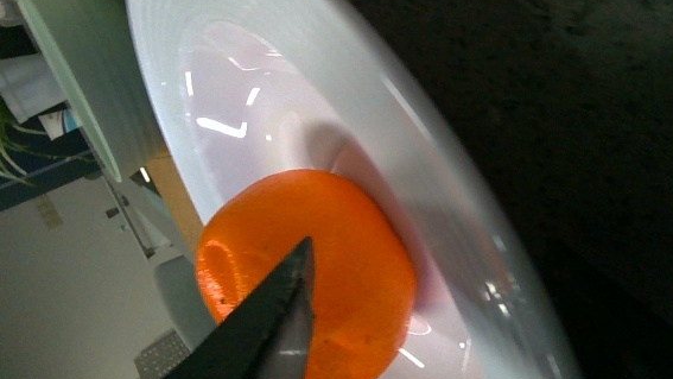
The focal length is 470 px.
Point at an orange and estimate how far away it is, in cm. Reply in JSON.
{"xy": [364, 279], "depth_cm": 12.6}
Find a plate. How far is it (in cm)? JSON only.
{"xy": [75, 17], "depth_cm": 24.7}
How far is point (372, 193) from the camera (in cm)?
14.3
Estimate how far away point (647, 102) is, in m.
0.073
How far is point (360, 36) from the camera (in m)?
0.065
